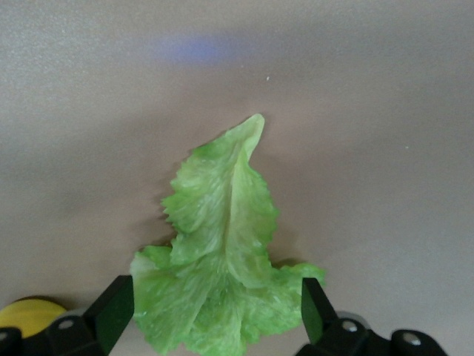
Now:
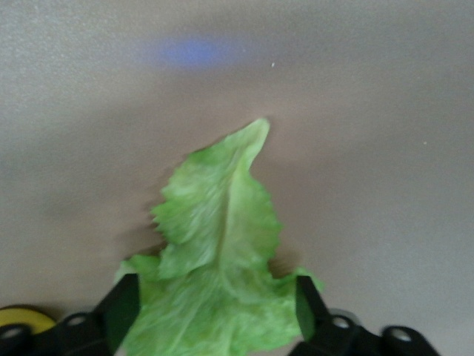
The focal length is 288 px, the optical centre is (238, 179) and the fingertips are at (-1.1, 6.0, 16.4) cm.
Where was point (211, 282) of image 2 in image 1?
[219, 268]
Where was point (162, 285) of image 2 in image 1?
[174, 271]
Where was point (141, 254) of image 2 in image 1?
[154, 244]
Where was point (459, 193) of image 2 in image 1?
[441, 193]
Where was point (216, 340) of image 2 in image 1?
[228, 323]
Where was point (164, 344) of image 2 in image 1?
[179, 327]
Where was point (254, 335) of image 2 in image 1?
[264, 318]
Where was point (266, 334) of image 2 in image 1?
[275, 316]
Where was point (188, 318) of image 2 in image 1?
[199, 303]
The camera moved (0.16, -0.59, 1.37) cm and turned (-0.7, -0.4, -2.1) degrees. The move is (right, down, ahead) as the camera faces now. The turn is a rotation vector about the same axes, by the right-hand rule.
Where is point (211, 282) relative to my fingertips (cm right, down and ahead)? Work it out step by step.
Match in image 1: (219, 268)
Lens distortion: small
Without the rotation = (219, 268) rotated by (0.7, 0.4, 2.1) degrees = (218, 263)
Parallax in y = 263 − 282 = -19 px
Pixels from centre = 263 − 179 = 84 px
Depth = (focal length × move down − pixels from centre × move ahead) ÷ parallax = (288 × (-0.59) − 84 × 1.37) ÷ (-19) = (-169.92 − 115.08) ÷ (-19) = -285 ÷ (-19) = 15.0 cm
Right of the camera = (x − centre x) × depth ÷ focal length = (211 − 238) × 15.0 ÷ 288 = -1.4 cm
Down from the camera = (y − centre y) × depth ÷ focal length = (282 − 179) × 15.0 ÷ 288 = 5.4 cm
From the fingertips = (right, down, depth) − fingertips = (-1.4, 5.4, 15.0) − (-1.1, 6.0, 16.4) = (-0.3, -0.6, -1.4) cm
Between the fingers? yes
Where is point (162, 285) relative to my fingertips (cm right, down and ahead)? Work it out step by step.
Match in image 1: (174, 271)
Lens distortion: small
Without the rotation = (174, 271) rotated by (0.7, 0.4, 2.1) degrees = (173, 265)
Parallax in y = 265 − 285 = -20 px
Pixels from centre = 265 − 179 = 86 px
Depth = (focal length × move down − pixels from centre × move ahead) ÷ parallax = (288 × (-0.59) − 86 × 1.37) ÷ (-20) = (-169.92 − 117.82) ÷ (-20) = -287.74 ÷ (-20) = 14.4 cm
Right of the camera = (x − centre x) × depth ÷ focal length = (162 − 238) × 14.4 ÷ 288 = -3.8 cm
Down from the camera = (y − centre y) × depth ÷ focal length = (285 − 179) × 14.4 ÷ 288 = 5.3 cm
From the fingertips = (right, down, depth) − fingertips = (-3.8, 5.3, 14.4) − (-1.1, 6.0, 16.4) = (-2.7, -0.7, -2.0) cm
Between the fingers? maybe
